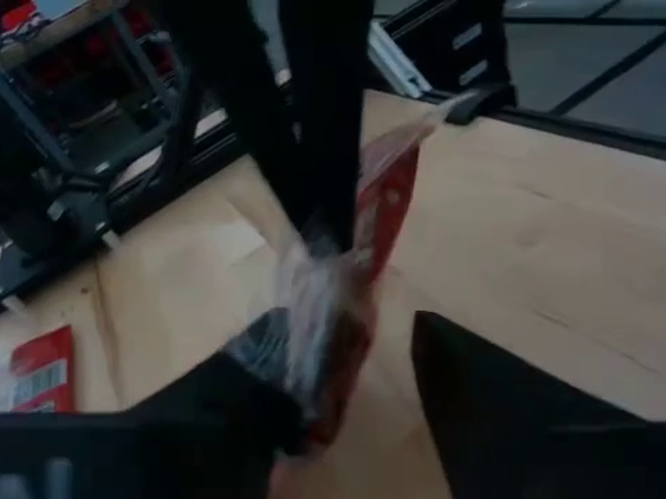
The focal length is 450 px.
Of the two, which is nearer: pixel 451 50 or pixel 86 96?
pixel 451 50

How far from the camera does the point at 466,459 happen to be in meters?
0.080

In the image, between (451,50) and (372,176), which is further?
(451,50)

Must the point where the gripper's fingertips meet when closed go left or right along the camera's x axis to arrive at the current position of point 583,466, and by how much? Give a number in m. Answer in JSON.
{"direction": "right", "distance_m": 0.023}

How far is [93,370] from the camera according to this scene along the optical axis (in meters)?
0.302

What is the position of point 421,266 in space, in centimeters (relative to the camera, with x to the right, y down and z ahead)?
(5.1, 1.0, 26.5)

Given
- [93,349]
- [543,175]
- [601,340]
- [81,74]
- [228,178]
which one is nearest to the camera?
[601,340]

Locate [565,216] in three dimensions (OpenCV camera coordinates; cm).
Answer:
(12.9, -1.8, 25.3)

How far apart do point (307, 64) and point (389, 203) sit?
0.130 ft

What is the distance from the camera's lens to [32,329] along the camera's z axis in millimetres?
374

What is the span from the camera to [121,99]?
307.0cm

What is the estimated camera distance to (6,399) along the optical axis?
291 mm

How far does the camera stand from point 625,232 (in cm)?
23.2

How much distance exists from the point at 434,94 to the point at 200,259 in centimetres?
25.9

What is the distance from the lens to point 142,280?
1.206 ft

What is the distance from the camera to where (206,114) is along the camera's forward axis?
0.527 m

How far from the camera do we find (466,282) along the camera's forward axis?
0.802 ft

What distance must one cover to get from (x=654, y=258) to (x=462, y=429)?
0.615 feet

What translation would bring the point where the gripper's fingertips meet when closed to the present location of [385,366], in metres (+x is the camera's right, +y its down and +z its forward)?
(0.020, 0.038, 0.113)

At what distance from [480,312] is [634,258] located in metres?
0.076

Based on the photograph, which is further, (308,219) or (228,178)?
(228,178)

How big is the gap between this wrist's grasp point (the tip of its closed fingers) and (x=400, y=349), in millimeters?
125

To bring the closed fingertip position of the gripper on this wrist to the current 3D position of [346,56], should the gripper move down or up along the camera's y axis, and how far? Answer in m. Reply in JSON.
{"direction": "up", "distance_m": 0.053}

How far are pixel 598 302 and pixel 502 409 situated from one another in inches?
6.70

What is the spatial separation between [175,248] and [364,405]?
241 mm

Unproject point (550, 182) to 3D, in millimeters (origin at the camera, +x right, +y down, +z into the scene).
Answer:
(132, -41, 279)

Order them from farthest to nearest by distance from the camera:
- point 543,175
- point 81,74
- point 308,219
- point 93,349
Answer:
point 81,74 > point 93,349 > point 543,175 > point 308,219
